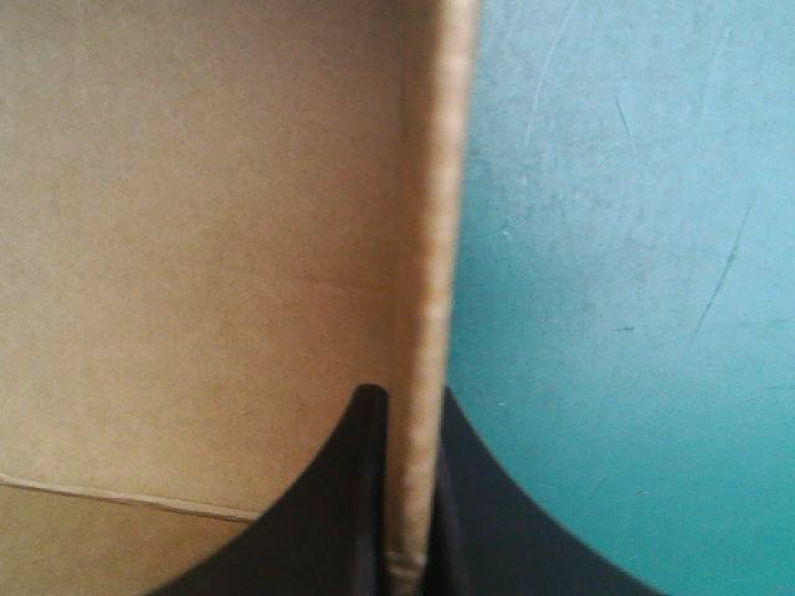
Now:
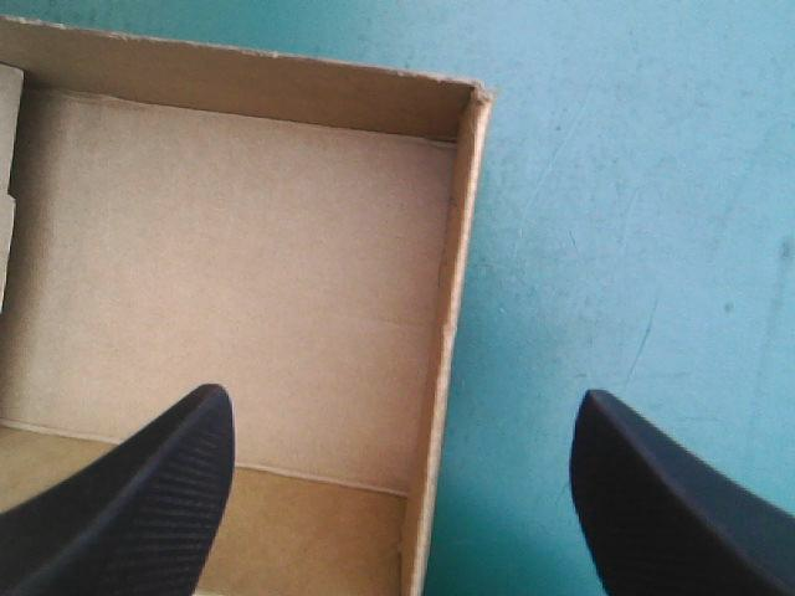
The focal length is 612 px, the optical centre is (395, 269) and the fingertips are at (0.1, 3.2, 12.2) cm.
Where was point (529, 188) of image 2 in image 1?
[551, 25]
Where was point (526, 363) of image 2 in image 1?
[541, 313]
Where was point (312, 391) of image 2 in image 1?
[210, 393]
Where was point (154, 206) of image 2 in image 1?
out of view
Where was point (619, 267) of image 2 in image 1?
[692, 157]
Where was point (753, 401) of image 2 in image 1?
out of view
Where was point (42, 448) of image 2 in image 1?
out of view
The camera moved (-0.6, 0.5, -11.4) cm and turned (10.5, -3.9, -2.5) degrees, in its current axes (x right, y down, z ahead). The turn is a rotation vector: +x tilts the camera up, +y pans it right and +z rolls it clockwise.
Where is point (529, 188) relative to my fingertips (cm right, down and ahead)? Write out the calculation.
Match in image 1: (551, 25)
Lens distortion: small
Corrected for the turn = (551, 25) rotated by (-10.5, 3.9, 2.5) degrees = (595, 151)
Parallax in x = 595 - 529 = 66 px
Pixels from centre = 595 - 395 = 200 px
Depth = (focal length * move right - pixels from centre * move ahead) / parallax = (612 * (-0.6) - 200 * (-11.4)) / 66 = (-367.2 - (-2280)) / 66 = 1912.8 / 66 = 29.0 cm
Right of the camera = (x - centre x) * depth / focal length = (529 - 395) * 29.0 / 612 = 6.3 cm
Down from the camera = (y - centre y) * depth / focal length = (188 - 269) * 29.0 / 612 = -3.8 cm
Offset = (right, down, depth) - fingertips = (6.3, -3.8, 29.0) - (0.1, 3.2, 12.2) = (6.2, -7.0, 16.8) cm
Would closing now pinch that exact spot? no
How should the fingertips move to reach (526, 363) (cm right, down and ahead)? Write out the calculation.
Match in image 1: (541, 313)
Lens distortion: small
Corrected for the turn = (541, 313) rotated by (-10.5, 3.9, 2.5) degrees = (587, 438)
Parallax in y = 438 - 363 = 75 px
Pixels from centre = 438 - 269 = 169 px
Depth = (focal length * move down - pixels from centre * move ahead) / parallax = (612 * 0.5 - 169 * (-11.4)) / 75 = (306 - (-1926.6)) / 75 = 2232.6 / 75 = 29.8 cm
Right of the camera = (x - centre x) * depth / focal length = (526 - 395) * 29.8 / 612 = 6.4 cm
Down from the camera = (y - centre y) * depth / focal length = (363 - 269) * 29.8 / 612 = 4.6 cm
Offset = (right, down, depth) - fingertips = (6.4, 4.6, 29.8) - (0.1, 3.2, 12.2) = (6.3, 1.4, 17.6) cm
Would closing now pinch that exact spot? no
